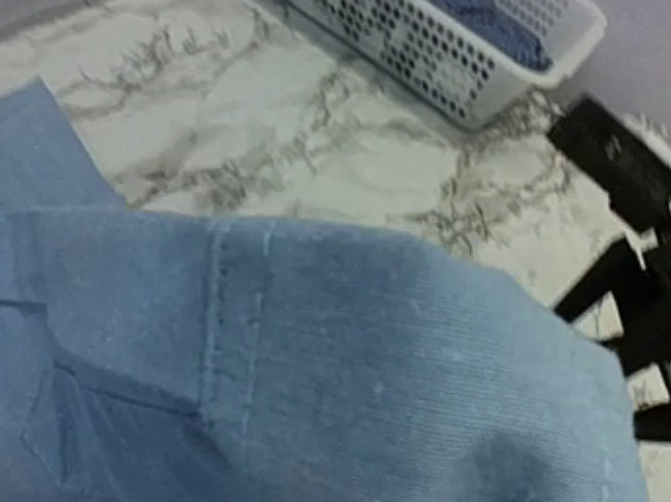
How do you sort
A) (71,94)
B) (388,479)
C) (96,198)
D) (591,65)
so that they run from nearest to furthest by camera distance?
1. (388,479)
2. (96,198)
3. (71,94)
4. (591,65)

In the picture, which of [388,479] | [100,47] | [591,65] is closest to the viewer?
[388,479]

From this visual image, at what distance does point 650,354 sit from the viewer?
226mm

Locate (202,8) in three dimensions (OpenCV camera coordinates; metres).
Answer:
(-0.130, -0.225, 0.586)

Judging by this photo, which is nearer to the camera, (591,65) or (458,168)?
(458,168)

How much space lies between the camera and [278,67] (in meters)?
0.572

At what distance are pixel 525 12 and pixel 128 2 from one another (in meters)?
0.436

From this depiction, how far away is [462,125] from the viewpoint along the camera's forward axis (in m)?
0.605

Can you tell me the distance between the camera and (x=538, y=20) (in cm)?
70.1

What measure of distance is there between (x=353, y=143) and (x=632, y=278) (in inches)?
12.17

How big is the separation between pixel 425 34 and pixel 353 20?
80 millimetres

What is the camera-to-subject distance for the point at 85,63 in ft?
1.629

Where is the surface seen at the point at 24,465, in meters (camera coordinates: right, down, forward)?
(-0.095, 0.063, 0.177)

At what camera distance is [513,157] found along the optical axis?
608 mm

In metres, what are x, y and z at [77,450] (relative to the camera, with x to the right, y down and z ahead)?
(-0.076, 0.056, 0.175)

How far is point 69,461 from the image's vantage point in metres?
0.176

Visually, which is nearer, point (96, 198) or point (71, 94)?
point (96, 198)

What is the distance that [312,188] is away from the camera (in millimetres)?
497

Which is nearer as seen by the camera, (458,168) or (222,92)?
(222,92)

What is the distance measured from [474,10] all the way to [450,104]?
14.4 centimetres

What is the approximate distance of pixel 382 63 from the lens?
60.6cm

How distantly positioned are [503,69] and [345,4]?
0.163 m

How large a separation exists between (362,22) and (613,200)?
0.410 meters
